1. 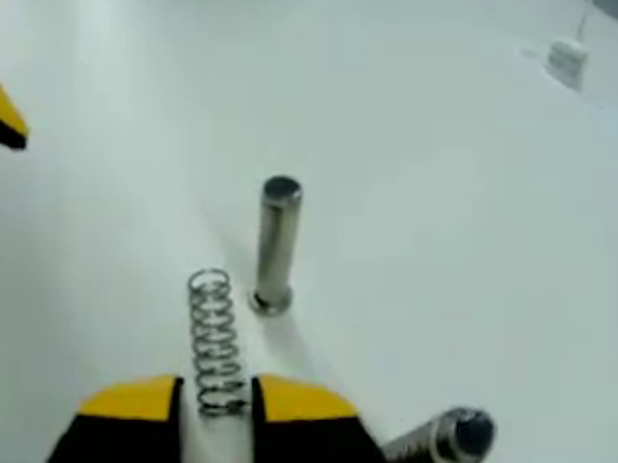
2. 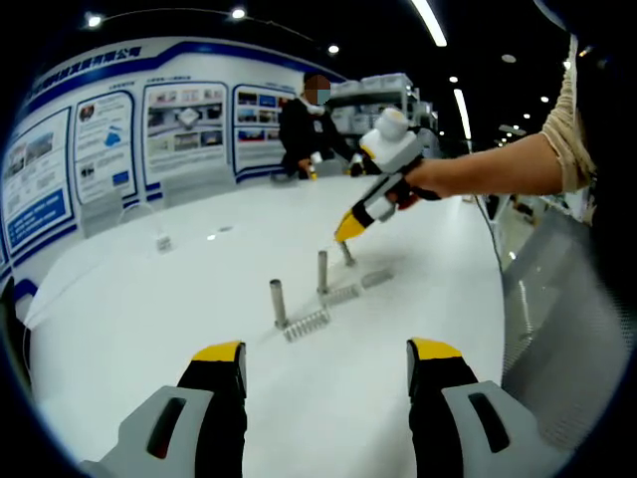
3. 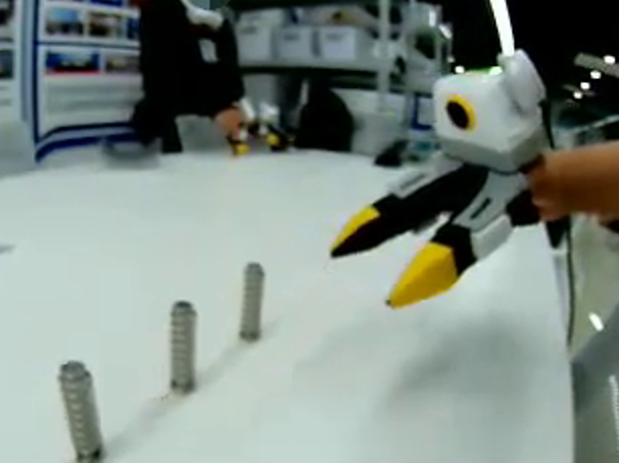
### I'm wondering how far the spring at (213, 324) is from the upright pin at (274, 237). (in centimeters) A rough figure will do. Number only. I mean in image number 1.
5

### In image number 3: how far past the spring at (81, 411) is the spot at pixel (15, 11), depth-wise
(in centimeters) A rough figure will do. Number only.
148

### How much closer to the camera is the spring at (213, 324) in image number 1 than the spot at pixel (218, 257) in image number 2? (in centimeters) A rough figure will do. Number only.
22

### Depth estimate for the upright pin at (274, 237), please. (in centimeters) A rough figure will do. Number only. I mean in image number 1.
12

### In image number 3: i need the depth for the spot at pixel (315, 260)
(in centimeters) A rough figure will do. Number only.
50

